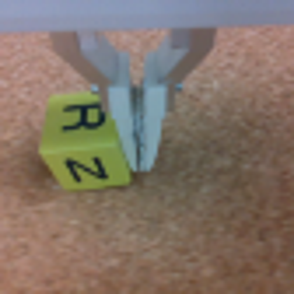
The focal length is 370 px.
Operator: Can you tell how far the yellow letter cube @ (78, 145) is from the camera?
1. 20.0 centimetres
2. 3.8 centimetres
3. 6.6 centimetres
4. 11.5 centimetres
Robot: 1
